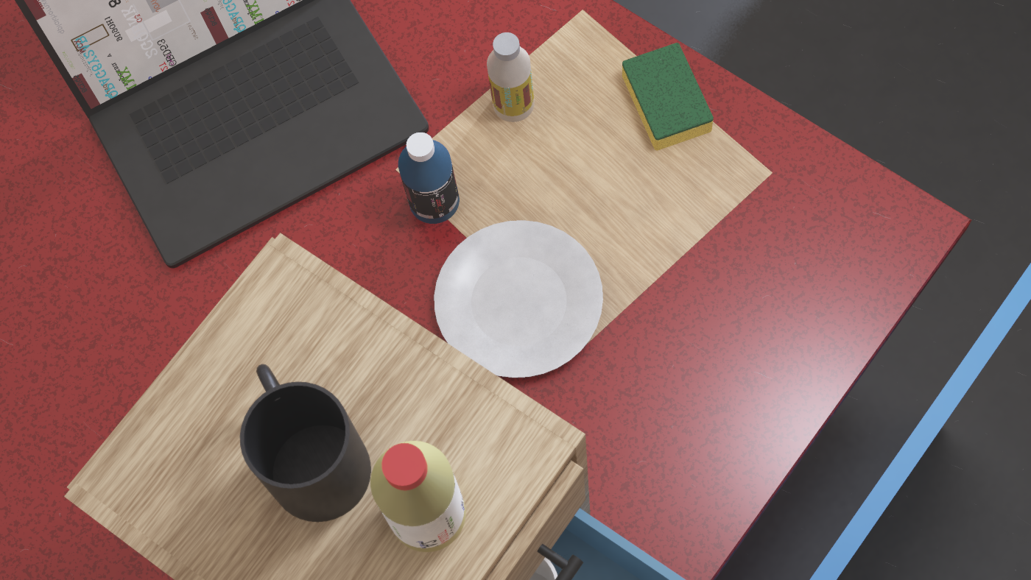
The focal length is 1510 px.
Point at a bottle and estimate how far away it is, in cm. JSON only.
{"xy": [428, 179], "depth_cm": 168.7}
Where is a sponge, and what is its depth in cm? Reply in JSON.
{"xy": [667, 96], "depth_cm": 179.3}
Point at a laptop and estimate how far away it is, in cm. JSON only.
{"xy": [226, 104], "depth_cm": 184.9}
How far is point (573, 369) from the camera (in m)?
1.708
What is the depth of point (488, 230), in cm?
176.1
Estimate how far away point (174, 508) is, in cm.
117.1
